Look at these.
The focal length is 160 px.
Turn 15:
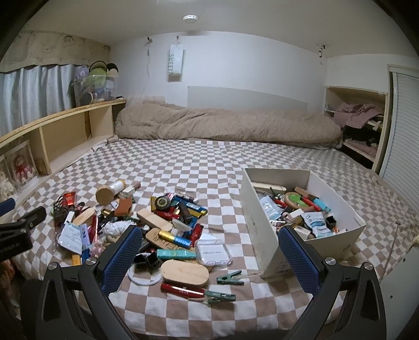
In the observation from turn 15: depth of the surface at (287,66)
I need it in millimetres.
It's about 1120 mm away.
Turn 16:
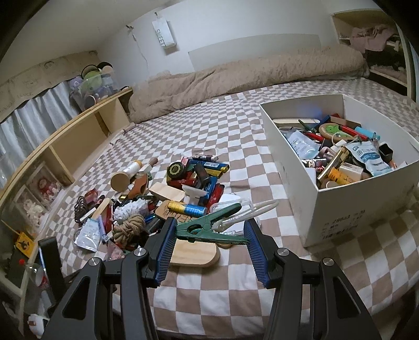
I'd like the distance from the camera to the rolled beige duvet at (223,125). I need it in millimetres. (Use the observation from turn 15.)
Depth: 1135 mm.
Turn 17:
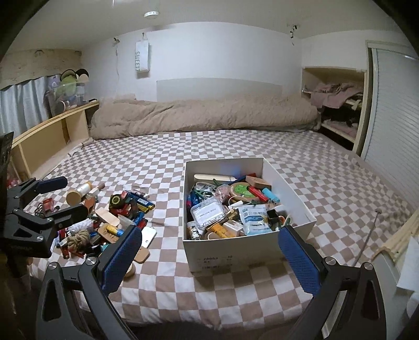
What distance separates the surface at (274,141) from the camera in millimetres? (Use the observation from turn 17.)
Somewhere near 962 mm.
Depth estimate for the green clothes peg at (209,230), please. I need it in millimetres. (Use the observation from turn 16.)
Its depth is about 118 mm.
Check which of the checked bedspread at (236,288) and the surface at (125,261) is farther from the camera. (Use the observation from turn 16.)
Probably the checked bedspread at (236,288).
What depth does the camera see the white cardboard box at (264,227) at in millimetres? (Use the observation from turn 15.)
I'd say 293 mm.
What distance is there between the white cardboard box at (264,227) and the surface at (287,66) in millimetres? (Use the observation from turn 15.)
Around 1557 mm, point to point.
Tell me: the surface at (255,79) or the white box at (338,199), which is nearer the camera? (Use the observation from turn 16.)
It looks like the white box at (338,199) is nearer.
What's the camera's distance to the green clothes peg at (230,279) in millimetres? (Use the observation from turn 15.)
Somewhere near 266 mm.
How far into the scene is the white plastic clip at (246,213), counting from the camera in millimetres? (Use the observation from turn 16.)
It's about 129 mm away.
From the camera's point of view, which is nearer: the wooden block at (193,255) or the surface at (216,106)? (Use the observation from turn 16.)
Should be the wooden block at (193,255).
